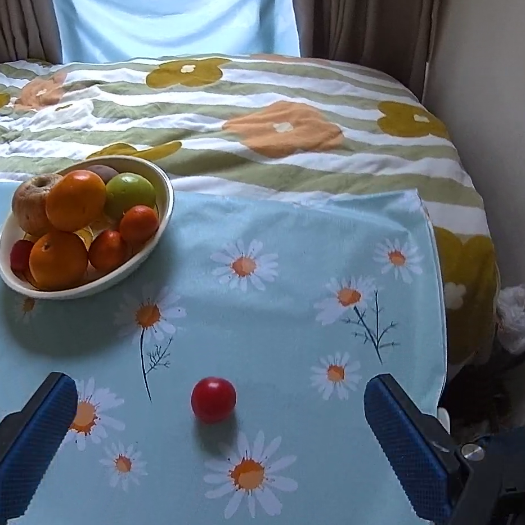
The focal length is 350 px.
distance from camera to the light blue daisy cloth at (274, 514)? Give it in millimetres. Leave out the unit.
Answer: 192
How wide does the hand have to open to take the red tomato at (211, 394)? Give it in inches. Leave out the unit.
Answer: 1.2
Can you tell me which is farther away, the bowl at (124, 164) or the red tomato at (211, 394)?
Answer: bowl
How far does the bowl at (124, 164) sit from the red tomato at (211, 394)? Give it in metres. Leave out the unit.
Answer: 0.279
